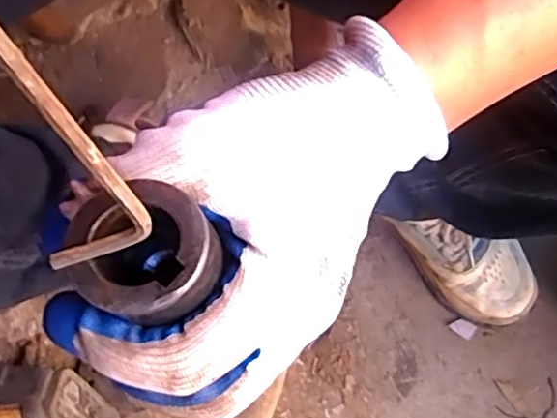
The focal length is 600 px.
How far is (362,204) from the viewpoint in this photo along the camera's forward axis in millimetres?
216

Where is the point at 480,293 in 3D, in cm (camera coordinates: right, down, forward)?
(21.2, 8.8, 59.3)

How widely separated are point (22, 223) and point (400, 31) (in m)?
0.297

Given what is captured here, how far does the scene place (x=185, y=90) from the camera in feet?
2.396

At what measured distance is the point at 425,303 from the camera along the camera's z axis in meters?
0.649

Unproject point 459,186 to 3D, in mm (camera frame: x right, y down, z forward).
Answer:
(142, -18, 448)

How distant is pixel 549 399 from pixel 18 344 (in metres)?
0.560

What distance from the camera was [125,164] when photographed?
204 mm

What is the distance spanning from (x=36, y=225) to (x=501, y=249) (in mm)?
426

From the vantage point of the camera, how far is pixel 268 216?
0.644 ft

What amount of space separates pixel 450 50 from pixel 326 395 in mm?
506

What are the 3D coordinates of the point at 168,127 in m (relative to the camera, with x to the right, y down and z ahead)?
(-0.032, -0.025, 0.200)

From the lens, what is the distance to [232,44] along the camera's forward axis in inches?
28.89

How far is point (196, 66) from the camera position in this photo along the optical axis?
0.734 meters

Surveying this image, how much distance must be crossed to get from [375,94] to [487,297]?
0.446 m

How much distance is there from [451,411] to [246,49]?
46.9 cm

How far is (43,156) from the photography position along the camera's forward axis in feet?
1.470

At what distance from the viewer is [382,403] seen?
626 millimetres
